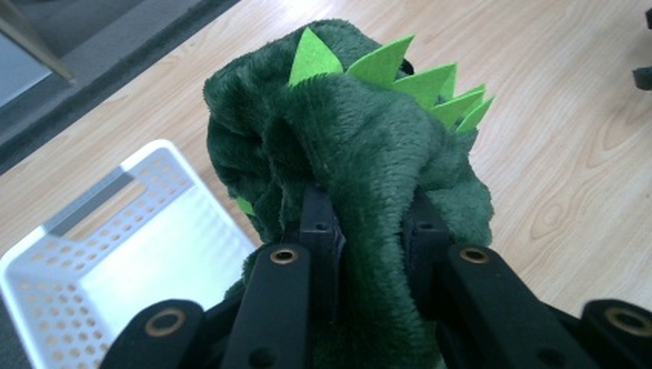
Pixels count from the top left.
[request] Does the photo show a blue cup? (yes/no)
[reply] No.
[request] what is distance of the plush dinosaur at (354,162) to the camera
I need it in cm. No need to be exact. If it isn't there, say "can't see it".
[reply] 8 cm from the camera.
